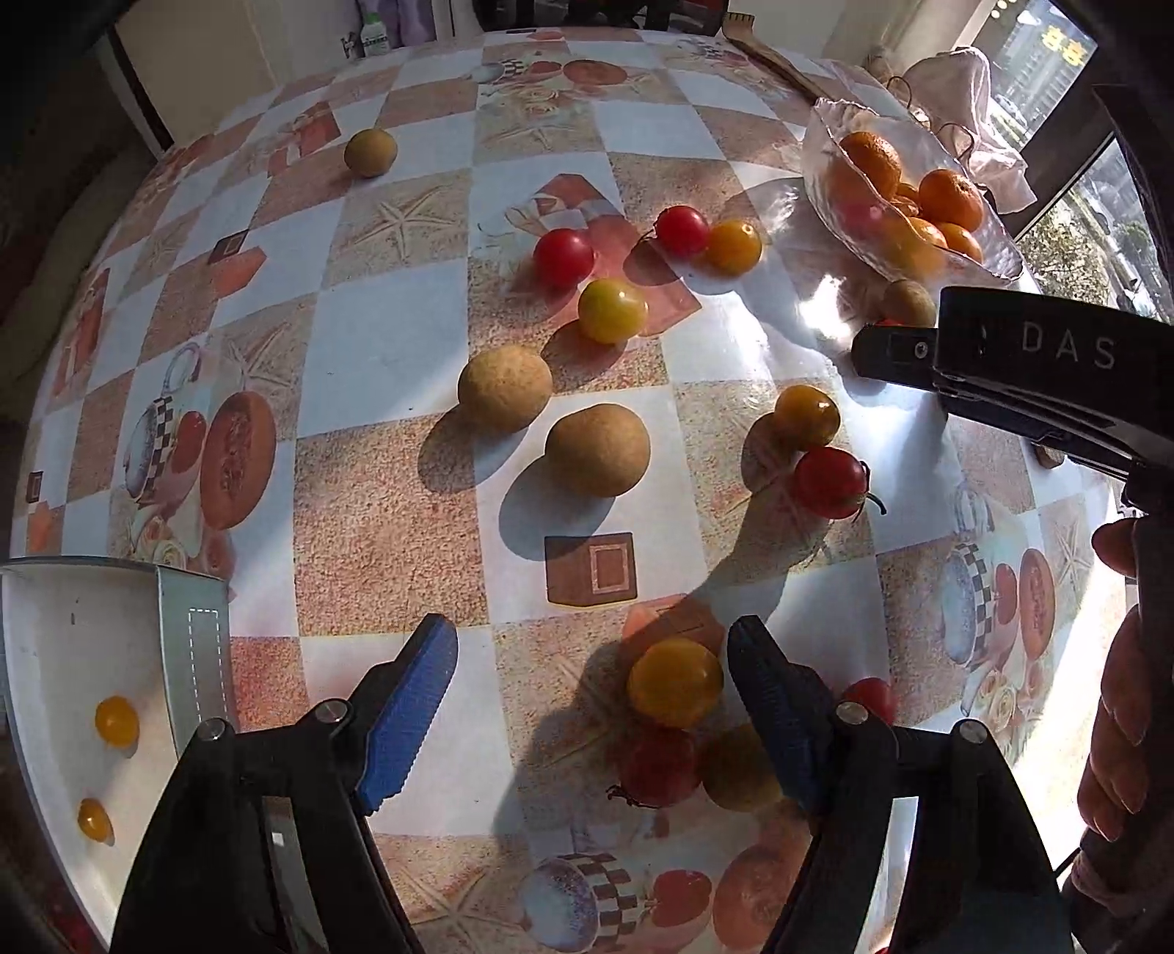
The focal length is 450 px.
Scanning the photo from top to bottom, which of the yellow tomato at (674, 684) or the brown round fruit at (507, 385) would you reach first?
the brown round fruit

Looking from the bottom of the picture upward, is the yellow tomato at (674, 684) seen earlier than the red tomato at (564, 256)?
yes

